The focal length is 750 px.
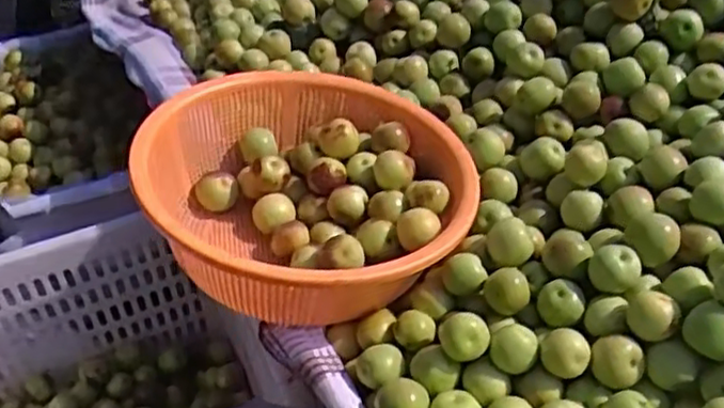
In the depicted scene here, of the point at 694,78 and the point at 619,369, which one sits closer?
the point at 619,369

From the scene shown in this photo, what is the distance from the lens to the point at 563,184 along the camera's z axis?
60.4cm

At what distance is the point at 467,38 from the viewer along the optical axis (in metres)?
0.761

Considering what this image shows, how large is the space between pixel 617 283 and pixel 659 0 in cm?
32.4

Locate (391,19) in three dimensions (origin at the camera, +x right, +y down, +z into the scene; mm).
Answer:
(32, -198, 810)

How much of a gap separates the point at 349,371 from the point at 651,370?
0.678 feet

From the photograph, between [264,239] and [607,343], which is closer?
[607,343]

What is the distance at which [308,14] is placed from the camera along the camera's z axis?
2.777 feet

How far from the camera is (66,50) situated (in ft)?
3.707

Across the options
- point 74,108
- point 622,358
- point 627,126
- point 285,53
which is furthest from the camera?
point 74,108

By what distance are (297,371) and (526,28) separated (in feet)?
1.279

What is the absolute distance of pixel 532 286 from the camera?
21.29 inches

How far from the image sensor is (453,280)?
1.799 ft

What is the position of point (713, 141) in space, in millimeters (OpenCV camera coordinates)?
(268, -48, 573)

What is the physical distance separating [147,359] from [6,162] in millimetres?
338

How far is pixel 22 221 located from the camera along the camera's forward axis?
2.947 feet

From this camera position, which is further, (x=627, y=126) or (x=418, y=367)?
(x=627, y=126)

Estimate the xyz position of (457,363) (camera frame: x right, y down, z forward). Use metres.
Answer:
(0.065, 0.109, 0.514)

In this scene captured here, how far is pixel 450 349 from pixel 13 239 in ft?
1.885

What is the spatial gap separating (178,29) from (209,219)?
0.369m

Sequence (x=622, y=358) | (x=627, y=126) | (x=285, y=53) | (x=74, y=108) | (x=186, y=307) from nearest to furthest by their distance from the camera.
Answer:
(x=622, y=358)
(x=627, y=126)
(x=285, y=53)
(x=186, y=307)
(x=74, y=108)

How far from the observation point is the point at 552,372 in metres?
0.498

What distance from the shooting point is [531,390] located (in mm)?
508
